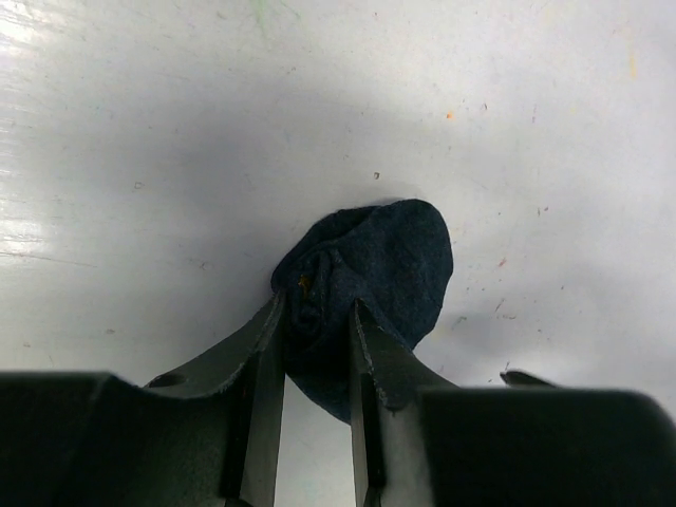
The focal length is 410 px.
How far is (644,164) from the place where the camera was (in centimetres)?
27.7

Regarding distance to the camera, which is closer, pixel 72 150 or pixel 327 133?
pixel 72 150

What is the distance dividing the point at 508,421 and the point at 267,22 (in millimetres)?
133

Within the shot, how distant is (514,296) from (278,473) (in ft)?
0.537

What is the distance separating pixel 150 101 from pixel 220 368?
0.268ft

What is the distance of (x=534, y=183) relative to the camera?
222 mm

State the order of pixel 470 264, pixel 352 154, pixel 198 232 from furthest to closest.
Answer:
1. pixel 470 264
2. pixel 352 154
3. pixel 198 232

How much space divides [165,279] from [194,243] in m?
0.015

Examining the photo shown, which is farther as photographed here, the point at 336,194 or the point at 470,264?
the point at 470,264

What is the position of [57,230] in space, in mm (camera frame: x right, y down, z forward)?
(-79, -7, 116)

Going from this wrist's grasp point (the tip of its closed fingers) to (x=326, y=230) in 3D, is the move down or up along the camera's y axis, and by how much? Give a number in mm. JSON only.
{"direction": "up", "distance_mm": 28}

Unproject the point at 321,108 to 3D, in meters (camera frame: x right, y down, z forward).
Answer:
(-0.005, -0.052, 0.146)

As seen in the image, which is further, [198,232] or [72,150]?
[198,232]

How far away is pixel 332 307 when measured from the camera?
0.149 m

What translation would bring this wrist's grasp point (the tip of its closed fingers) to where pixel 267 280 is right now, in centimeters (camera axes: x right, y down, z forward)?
(-2.0, -0.9, 0.7)

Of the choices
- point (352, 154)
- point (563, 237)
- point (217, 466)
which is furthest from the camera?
point (563, 237)

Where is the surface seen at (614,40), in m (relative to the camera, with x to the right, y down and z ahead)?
(0.149, -0.116, 0.219)

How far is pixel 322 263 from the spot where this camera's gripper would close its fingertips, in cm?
1.6

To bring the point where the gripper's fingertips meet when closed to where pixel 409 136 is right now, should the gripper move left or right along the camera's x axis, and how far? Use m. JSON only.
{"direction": "right", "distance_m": 0.036}

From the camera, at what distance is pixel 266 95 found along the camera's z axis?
0.135m

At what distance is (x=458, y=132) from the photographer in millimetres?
183

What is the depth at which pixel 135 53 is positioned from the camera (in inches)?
4.44

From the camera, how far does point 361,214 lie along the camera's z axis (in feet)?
0.543

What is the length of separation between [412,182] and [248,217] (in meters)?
0.074

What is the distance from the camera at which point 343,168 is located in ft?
0.519

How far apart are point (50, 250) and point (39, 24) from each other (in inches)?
2.30

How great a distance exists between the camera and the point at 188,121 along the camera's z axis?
12.5 centimetres
